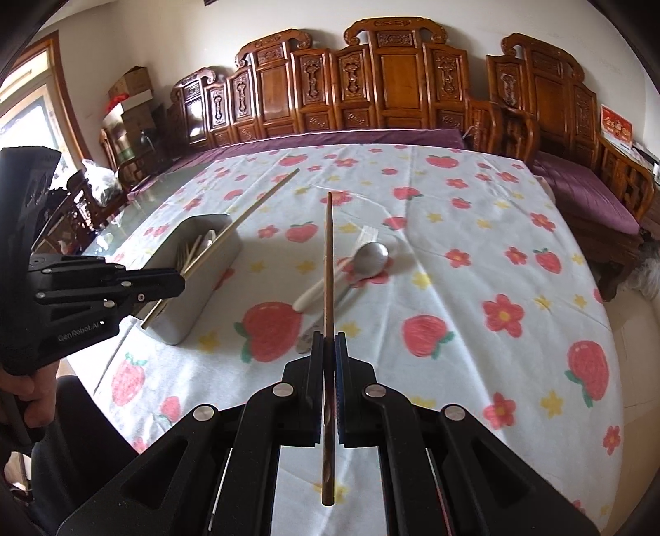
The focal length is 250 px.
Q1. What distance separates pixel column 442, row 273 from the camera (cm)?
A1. 28.8 cm

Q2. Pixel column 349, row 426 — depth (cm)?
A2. 6.7 cm

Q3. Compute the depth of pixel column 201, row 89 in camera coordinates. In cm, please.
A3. 124.6 cm

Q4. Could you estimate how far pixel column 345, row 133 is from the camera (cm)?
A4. 108.7 cm

